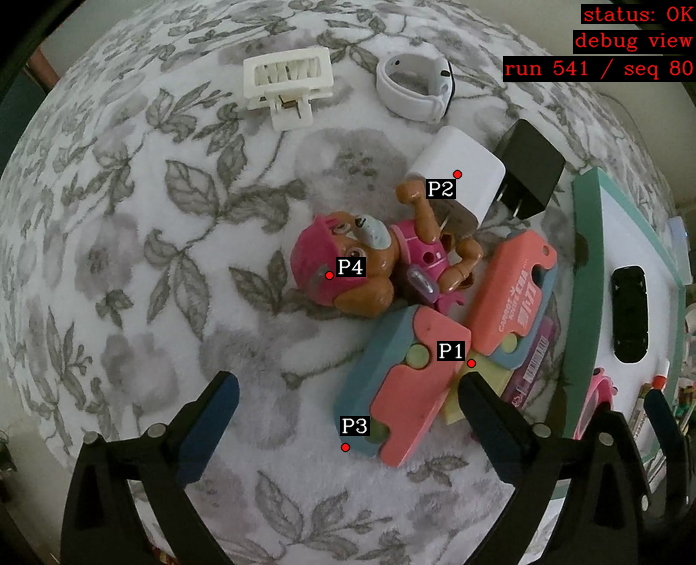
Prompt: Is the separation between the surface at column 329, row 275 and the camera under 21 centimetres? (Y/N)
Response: Y.

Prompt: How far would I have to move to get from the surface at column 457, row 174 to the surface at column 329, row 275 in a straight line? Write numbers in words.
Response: Eight centimetres.

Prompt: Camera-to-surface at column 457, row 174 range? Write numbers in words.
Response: Eleven centimetres.

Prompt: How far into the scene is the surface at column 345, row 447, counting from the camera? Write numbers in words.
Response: Twelve centimetres.

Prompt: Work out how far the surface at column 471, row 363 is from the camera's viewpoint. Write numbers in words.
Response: Eleven centimetres.

